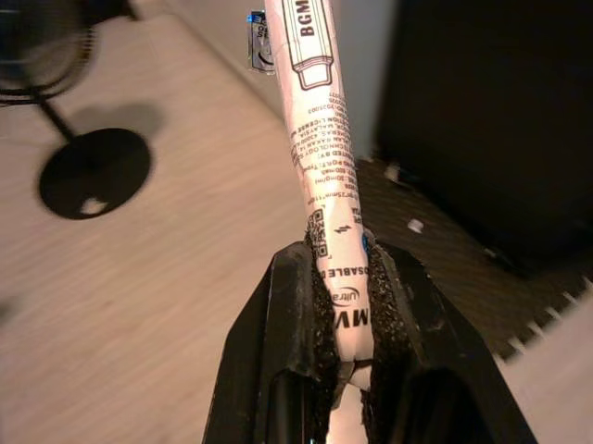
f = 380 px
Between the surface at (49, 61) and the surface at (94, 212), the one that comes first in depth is the surface at (49, 61).
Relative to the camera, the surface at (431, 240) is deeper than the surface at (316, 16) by 0.734 meters.
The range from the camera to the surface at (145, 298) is 0.870 meters.
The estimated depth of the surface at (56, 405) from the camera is 0.781 meters.
